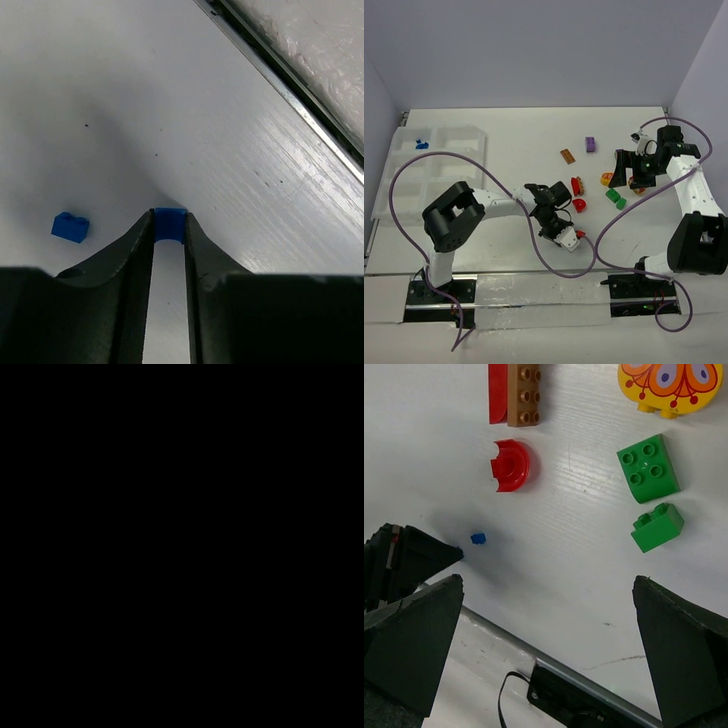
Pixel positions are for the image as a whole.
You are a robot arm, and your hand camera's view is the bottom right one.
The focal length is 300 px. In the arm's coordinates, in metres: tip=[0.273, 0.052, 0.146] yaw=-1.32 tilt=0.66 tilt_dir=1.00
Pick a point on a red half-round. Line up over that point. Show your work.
Red half-round: pixel (512, 465)
Spot straight below the gripper: (625, 510)
Offset right in the image ≈ -0.108 m
Offset up in the image ≈ 0.033 m
Image right, in the arm's axes = (cos(yaw), sin(yaw)) = (cos(-1.32), sin(-1.32)) = (0.248, -0.969)
Image up, in the arm's axes = (-sin(yaw), cos(yaw)) = (0.969, 0.248)
Move = offset right * image right + offset up * image up = -0.108 * (0.248, -0.969) + 0.033 * (0.969, 0.248) = (0.005, 0.113) m
New position = tip + move = (0.273, 0.052) + (0.005, 0.113) = (0.278, 0.165) m
Distance to move = sqrt(0.005^2 + 0.113^2) = 0.113 m
Already lined up (within 0.02 m)? 0.113 >= 0.02, so no
